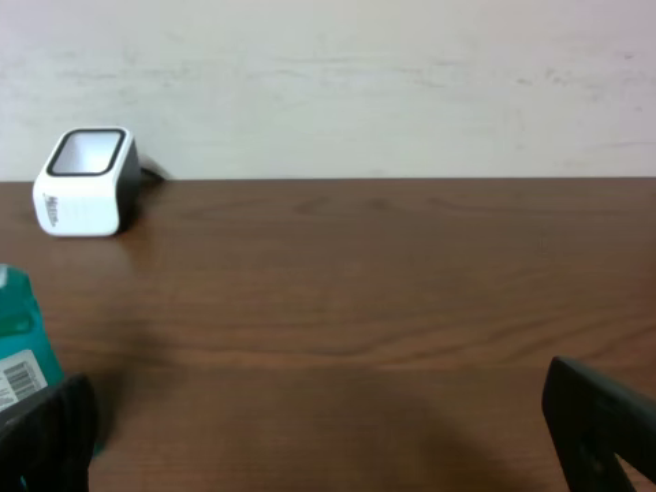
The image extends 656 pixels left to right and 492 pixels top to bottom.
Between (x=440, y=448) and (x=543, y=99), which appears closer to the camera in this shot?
(x=440, y=448)

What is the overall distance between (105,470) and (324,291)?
0.210 meters

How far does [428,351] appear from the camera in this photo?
331mm

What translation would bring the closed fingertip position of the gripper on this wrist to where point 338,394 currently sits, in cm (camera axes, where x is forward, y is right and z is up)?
(20.2, 1.1, -6.4)

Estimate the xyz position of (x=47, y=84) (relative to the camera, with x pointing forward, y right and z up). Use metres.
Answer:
(0.529, -0.348, 0.201)

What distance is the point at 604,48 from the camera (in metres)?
0.528

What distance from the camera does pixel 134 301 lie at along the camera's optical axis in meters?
0.374

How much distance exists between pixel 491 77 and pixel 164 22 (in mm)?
391

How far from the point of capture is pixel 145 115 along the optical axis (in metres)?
0.552

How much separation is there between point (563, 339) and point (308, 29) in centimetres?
41.3

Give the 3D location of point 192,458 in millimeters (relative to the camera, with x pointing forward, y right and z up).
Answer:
(254, -79, -124)

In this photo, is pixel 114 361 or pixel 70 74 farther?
pixel 70 74

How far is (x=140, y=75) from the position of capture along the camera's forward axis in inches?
20.76

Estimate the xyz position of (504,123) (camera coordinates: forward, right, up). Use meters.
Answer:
(0.570, 0.224, 0.155)

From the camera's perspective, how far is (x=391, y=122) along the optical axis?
1.855ft

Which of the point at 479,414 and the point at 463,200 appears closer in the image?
the point at 479,414

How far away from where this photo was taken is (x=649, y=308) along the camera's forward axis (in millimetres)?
380

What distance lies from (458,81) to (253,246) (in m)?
0.320

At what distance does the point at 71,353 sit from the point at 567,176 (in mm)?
616

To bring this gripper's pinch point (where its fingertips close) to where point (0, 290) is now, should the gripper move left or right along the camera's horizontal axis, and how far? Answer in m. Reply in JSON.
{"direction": "left", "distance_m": 0.135}

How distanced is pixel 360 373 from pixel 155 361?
14.8 centimetres

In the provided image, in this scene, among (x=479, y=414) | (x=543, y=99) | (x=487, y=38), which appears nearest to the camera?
(x=479, y=414)

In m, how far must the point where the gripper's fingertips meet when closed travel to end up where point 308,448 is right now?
0.188

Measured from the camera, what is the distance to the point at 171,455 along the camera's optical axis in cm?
25.5

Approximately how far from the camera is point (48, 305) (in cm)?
36.8

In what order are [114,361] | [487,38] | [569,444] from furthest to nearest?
[487,38] → [114,361] → [569,444]

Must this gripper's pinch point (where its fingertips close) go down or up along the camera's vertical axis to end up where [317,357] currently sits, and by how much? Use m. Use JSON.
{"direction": "down", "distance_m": 0.047}
